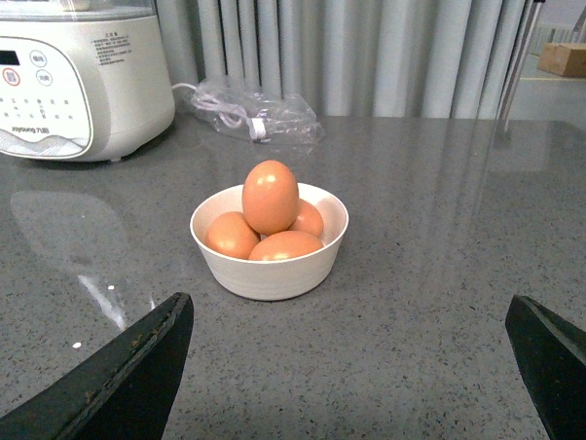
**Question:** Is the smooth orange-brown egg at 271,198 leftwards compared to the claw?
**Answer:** yes

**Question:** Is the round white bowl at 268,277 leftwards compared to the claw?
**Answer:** yes

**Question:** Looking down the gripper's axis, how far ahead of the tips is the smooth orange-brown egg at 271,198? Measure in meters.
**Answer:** 0.170 meters

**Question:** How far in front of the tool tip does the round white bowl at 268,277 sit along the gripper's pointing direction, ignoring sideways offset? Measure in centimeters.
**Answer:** 12.7 centimeters

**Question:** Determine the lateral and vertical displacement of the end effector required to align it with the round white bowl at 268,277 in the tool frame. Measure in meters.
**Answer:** left 0.038 meters and down 0.093 meters

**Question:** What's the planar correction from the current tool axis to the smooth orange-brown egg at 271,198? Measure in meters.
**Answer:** left 0.038 meters and down 0.056 meters

